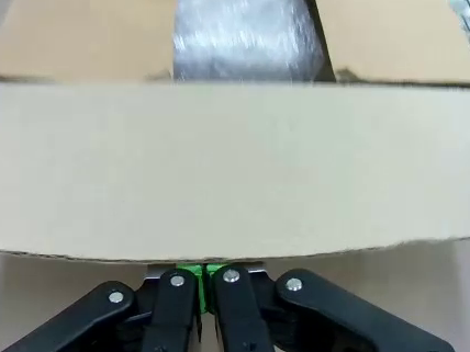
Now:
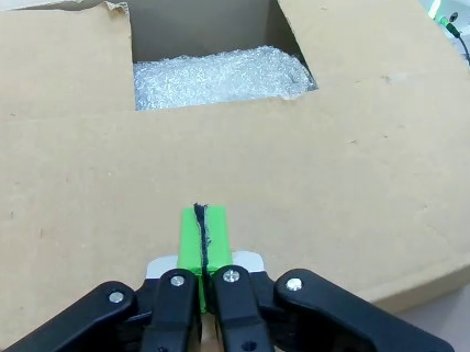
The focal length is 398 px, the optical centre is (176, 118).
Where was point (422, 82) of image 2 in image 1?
out of view
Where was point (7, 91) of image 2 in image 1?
out of view
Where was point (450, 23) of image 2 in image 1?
out of view
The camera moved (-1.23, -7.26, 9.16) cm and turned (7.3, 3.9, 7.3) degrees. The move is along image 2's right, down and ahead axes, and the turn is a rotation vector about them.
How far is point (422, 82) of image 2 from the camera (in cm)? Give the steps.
Match in image 1: out of view, so can't triangulate
Depth ≈ 21.8 cm
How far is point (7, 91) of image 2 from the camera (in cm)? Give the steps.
Match in image 1: out of view, so can't triangulate
Depth ≈ 23.2 cm
